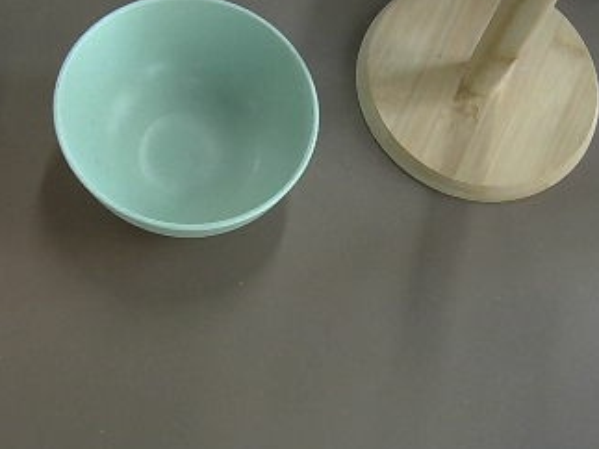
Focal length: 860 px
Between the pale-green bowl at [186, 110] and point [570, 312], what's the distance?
24.8 centimetres
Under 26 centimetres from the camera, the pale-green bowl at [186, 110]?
No
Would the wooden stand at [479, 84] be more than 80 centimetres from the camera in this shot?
No
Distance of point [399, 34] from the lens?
52.9 centimetres
